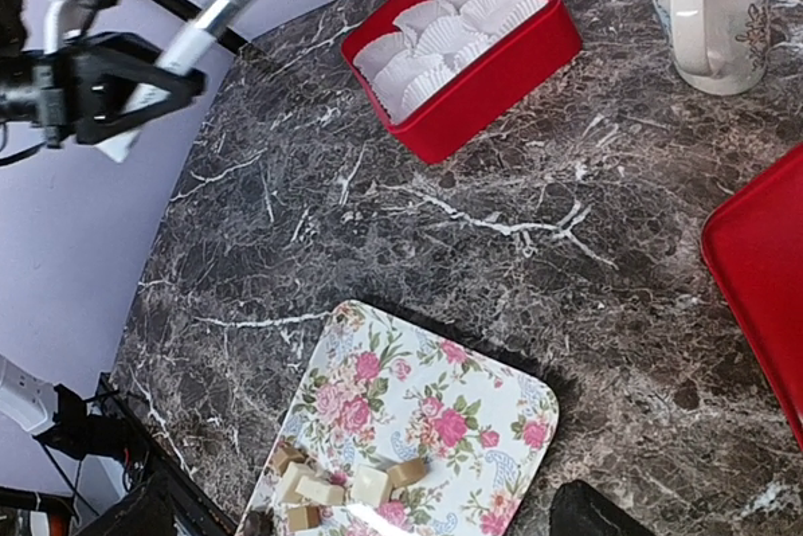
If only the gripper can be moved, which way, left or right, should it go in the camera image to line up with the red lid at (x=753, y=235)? right
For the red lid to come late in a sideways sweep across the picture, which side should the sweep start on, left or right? left
